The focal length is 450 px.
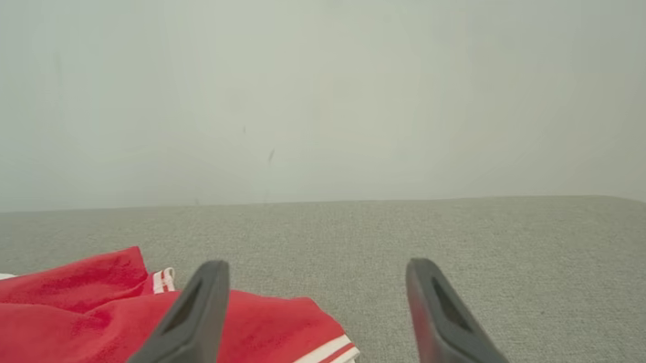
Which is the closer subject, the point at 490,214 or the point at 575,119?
the point at 490,214

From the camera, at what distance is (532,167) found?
0.602 meters

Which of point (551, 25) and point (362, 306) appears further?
point (551, 25)

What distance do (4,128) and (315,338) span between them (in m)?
0.591

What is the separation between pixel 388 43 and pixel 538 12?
0.175 metres

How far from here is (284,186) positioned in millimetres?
634

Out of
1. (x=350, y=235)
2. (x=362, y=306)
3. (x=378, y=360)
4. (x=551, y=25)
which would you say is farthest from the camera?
(x=551, y=25)

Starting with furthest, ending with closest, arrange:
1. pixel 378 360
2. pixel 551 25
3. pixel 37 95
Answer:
pixel 37 95 > pixel 551 25 > pixel 378 360

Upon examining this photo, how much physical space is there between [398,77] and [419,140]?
87mm

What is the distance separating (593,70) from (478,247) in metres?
0.327

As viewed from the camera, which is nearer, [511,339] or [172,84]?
[511,339]

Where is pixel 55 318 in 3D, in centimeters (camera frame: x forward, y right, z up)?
(21.4, -13.1, -6.7)

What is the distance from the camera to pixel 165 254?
0.378 m

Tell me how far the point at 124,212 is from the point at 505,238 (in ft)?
1.234

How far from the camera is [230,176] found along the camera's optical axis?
633 mm

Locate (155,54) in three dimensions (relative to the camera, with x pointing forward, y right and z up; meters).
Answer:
(0.574, -0.206, 0.156)

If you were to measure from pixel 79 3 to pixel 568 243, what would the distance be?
594 mm

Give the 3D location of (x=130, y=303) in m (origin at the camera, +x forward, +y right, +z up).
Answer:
(0.236, -0.103, -0.065)

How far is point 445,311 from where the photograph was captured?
3.29 inches

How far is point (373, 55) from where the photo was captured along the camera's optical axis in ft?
1.835

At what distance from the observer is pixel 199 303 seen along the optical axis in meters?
0.093

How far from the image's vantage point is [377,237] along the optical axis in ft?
1.288

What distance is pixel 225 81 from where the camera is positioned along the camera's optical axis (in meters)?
0.582
